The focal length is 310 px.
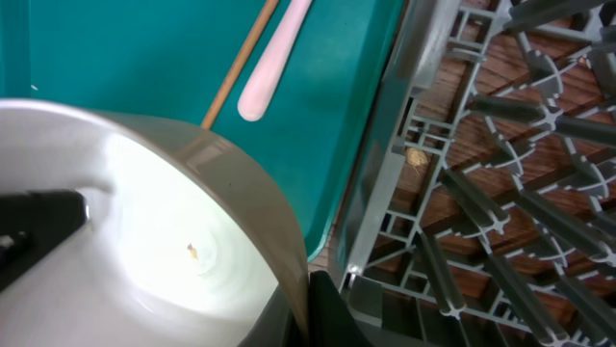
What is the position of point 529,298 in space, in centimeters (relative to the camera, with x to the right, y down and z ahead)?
(13.4, 7.5, 18.4)

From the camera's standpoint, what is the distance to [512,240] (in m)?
0.236

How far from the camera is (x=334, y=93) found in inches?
9.16

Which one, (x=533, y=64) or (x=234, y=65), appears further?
(x=234, y=65)

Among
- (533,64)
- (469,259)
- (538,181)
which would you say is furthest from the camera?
(469,259)

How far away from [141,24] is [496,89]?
0.268 metres

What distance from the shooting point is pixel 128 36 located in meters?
0.246

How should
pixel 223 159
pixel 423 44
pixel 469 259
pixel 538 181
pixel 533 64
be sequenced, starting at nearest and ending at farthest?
pixel 223 159 → pixel 423 44 → pixel 533 64 → pixel 538 181 → pixel 469 259

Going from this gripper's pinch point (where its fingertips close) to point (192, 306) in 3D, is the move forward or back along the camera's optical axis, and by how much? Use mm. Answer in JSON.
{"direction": "forward", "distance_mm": 34}

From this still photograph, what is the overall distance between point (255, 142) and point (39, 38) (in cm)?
20.3

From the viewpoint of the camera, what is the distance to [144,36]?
0.244 metres

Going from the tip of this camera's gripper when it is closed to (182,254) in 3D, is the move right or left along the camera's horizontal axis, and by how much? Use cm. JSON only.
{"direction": "left", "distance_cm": 4.9}

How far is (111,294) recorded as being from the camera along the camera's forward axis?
0.415 ft

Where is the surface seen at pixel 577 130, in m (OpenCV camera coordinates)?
(0.160, -0.024, 0.182)

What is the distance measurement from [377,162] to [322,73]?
103 mm

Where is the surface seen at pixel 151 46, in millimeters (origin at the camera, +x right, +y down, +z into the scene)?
(-122, -99, 245)

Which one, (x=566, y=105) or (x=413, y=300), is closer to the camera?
(x=566, y=105)

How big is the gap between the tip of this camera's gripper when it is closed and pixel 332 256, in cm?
14.9

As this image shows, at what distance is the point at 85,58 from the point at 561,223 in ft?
1.176

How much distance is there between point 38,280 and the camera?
4.42 inches

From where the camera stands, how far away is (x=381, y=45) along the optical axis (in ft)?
0.687

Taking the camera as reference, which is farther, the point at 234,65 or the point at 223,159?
the point at 234,65

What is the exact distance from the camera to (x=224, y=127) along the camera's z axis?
0.253m

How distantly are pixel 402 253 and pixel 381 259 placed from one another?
0.019 meters

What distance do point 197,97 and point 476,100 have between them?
203 millimetres

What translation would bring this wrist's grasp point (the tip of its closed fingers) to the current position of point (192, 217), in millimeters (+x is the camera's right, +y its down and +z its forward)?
(-42, -18, 21)

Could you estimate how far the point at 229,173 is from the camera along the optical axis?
0.281 ft
